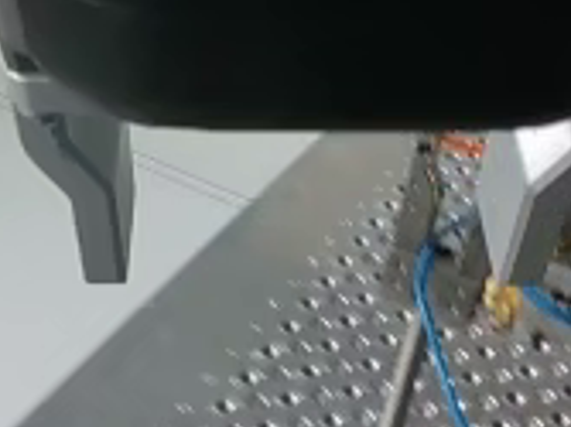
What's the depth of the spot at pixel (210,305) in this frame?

0.48 m or so.

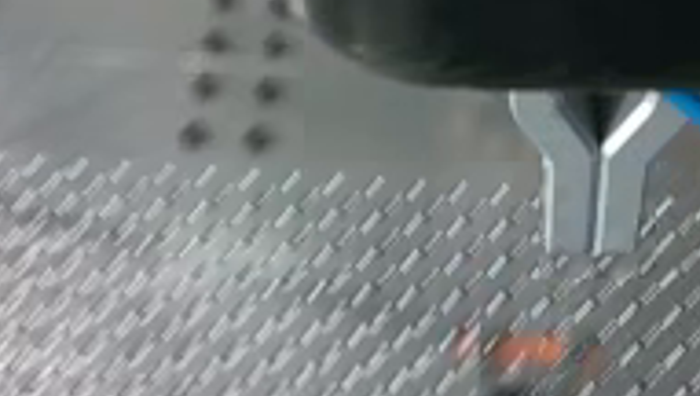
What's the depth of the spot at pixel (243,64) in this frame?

0.58 m or so.

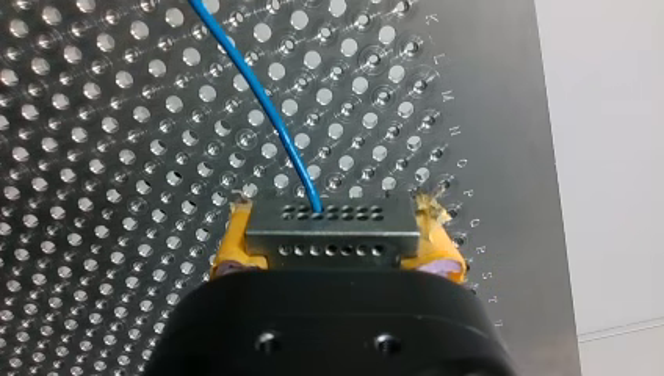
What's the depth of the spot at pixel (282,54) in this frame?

0.25 m or so.

